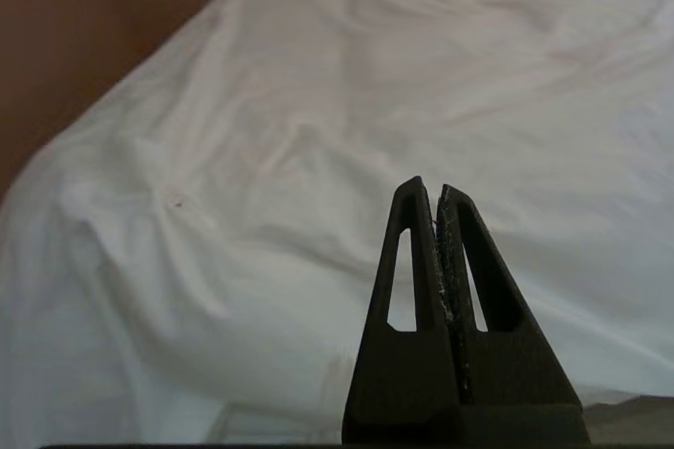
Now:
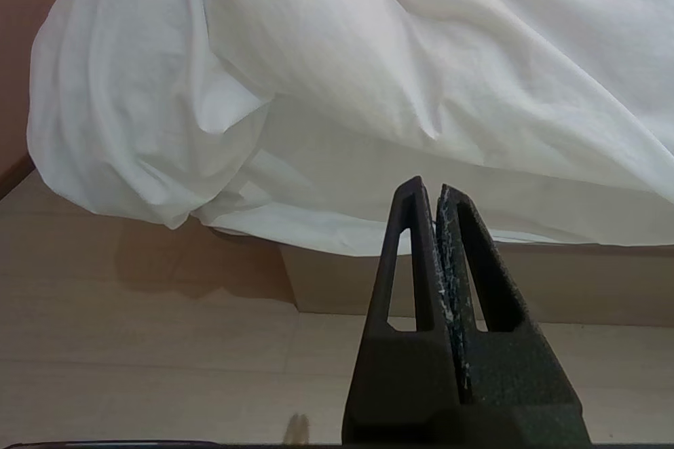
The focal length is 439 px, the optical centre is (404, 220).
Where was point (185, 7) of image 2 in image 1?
[114, 352]
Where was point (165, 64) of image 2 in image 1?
[106, 416]
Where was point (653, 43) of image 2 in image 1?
[626, 256]
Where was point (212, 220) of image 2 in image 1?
out of view
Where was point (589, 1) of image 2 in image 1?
[551, 231]
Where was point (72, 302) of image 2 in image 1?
out of view
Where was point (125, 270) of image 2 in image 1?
out of view
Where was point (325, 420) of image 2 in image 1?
out of view
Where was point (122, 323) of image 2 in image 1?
out of view
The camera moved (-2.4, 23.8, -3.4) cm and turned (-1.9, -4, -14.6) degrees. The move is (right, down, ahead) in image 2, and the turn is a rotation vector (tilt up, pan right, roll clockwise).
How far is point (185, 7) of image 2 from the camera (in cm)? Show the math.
Same point in image 1: (114, 352)
Lens distortion: small
Without the rotation = (114, 352) rotated by (1.9, 4, 14.6) degrees = (137, 262)
Parallax in y = 262 − 7 = 255 px
Pixels from centre = 262 − 220 = 42 px
Depth = (focal length × move down − pixels from centre × move ahead) ÷ parallax = (439 × 23.8 − 42 × (-3.4)) ÷ 255 = (10448.2 − (-142.8)) ÷ 255 = 10591 ÷ 255 = 41.5 cm
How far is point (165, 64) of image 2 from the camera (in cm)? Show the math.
Same point in image 1: (106, 416)
Lens distortion: small
Without the rotation = (106, 416) rotated by (1.9, 4, 14.6) degrees = (116, 318)
Parallax in y = 318 − 64 = 254 px
Pixels from centre = 318 − 220 = 98 px
Depth = (focal length × move down − pixels from centre × move ahead) ÷ parallax = (439 × 23.8 − 98 × (-3.4)) ÷ 254 = (10448.2 − (-333.2)) ÷ 254 = 10781.4 ÷ 254 = 42.4 cm
